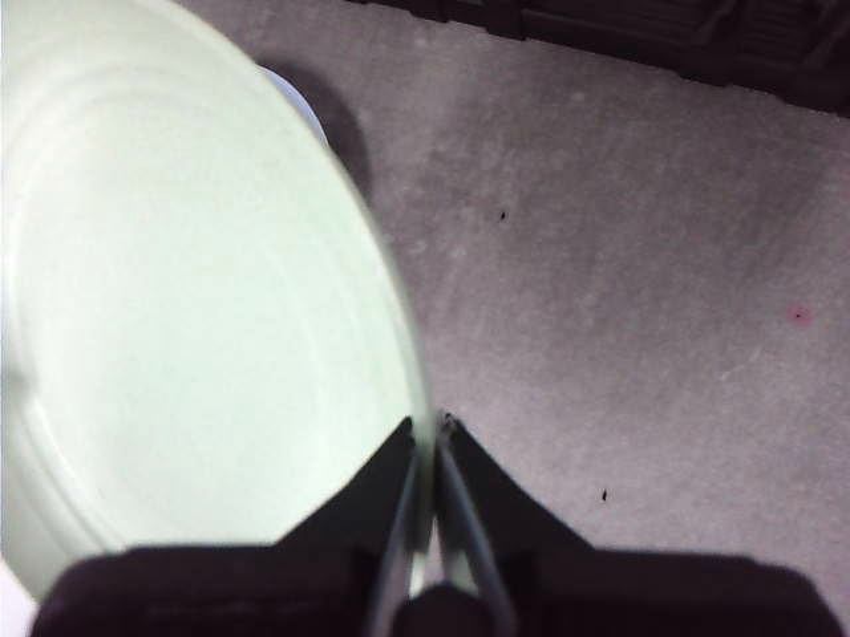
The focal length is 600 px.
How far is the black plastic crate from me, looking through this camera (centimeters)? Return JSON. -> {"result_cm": 28.5}
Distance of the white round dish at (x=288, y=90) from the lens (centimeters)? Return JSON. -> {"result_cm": 40.2}
